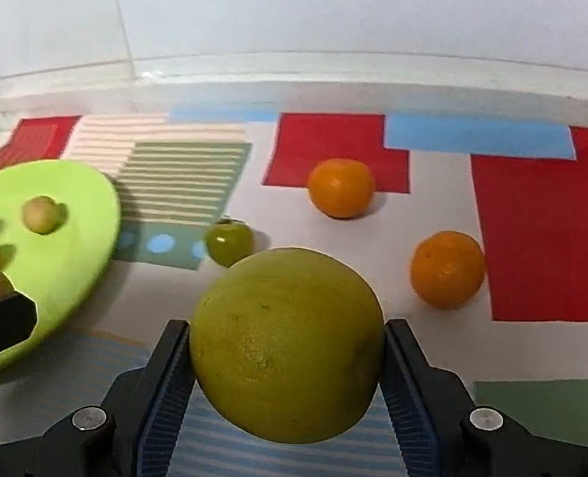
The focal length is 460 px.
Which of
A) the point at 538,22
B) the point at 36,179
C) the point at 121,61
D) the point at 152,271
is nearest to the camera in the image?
the point at 152,271

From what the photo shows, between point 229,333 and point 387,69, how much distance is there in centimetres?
31.1

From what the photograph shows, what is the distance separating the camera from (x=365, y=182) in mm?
281

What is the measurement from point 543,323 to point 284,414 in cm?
18.4

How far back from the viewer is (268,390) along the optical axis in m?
0.100

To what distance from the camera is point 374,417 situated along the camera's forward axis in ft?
0.653

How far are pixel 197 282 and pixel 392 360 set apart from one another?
0.183m

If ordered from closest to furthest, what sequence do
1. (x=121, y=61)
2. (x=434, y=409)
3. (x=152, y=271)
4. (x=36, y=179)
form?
(x=434, y=409) → (x=152, y=271) → (x=36, y=179) → (x=121, y=61)

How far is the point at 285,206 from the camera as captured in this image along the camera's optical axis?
0.313 m

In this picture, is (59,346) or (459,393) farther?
(59,346)

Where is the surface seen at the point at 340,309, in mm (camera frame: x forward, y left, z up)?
(107, -11, -16)

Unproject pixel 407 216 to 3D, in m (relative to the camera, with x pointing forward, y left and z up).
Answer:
(0.297, -0.074, 0.014)

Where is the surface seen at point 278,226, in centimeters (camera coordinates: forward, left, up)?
(30.0, 1.0, 0.8)

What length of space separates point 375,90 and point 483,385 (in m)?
0.246

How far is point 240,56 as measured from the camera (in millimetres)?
375

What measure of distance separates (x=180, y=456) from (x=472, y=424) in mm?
155

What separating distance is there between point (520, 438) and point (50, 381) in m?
0.231

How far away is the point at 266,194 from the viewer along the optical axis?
1.063 feet

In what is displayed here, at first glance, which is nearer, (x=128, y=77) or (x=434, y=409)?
(x=434, y=409)

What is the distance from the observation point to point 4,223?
0.316m

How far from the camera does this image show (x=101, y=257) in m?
0.260

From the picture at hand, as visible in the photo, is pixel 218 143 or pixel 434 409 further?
pixel 218 143

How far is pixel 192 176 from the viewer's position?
0.345 meters
